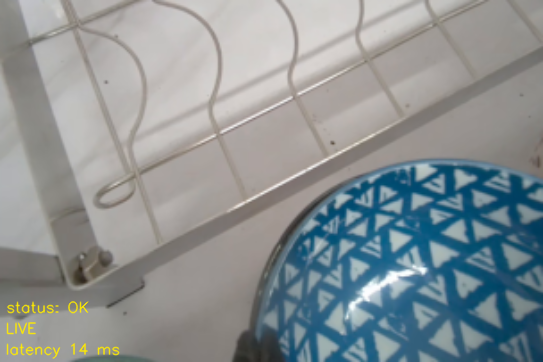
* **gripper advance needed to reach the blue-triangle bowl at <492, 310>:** 0.021 m
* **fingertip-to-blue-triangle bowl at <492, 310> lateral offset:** Right 0.080 m
